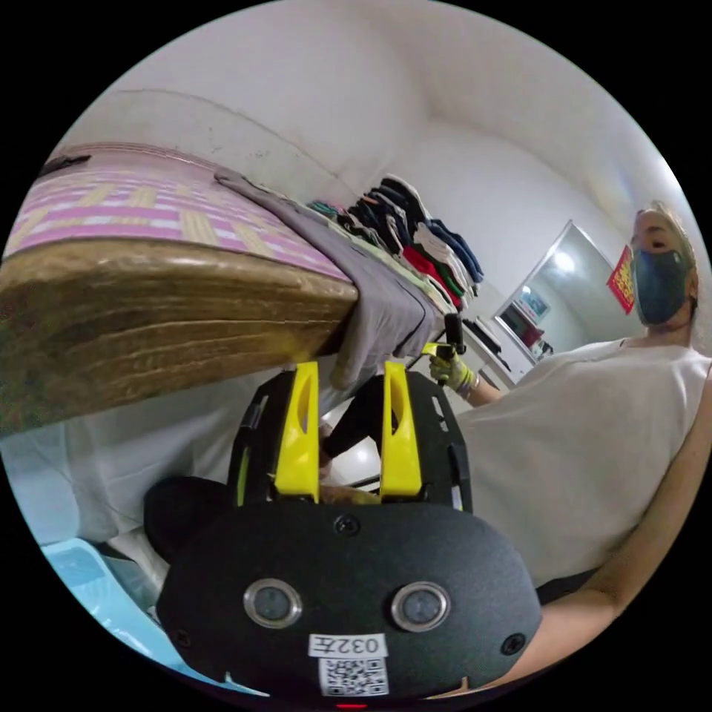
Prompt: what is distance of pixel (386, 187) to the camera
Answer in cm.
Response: 117 cm

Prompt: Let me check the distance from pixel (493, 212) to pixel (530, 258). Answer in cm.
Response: 69 cm

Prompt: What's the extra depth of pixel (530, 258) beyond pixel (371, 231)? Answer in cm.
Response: 52 cm

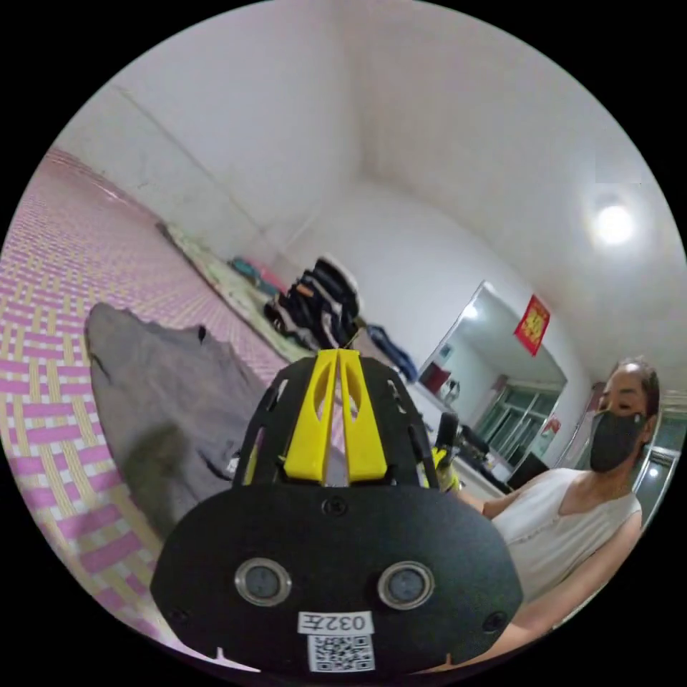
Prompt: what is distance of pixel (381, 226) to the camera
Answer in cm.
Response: 243 cm

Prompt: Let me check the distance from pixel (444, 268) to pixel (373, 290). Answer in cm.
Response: 100 cm

